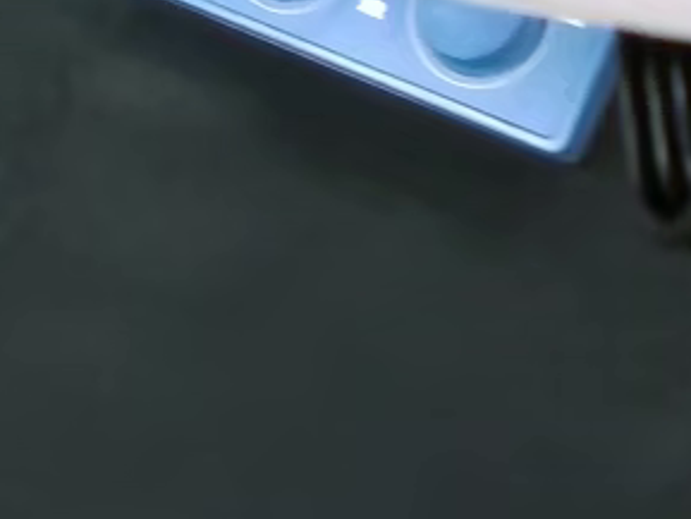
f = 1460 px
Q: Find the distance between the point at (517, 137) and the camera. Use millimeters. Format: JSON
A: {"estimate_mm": 412}
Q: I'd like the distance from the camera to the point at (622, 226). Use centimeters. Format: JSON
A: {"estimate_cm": 41.6}
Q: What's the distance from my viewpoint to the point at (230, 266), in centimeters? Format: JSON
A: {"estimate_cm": 43.7}
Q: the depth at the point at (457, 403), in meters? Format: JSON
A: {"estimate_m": 0.402}
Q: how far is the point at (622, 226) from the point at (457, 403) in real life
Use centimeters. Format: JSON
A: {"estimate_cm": 7.0}
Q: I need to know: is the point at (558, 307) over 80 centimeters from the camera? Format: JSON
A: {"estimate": false}
